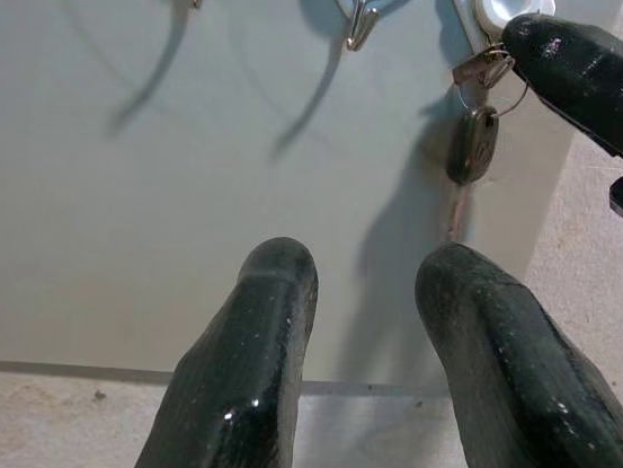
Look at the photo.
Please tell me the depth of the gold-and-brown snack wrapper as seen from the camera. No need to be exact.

No gold-and-brown snack wrapper in this image

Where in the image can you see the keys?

x=474, y=132

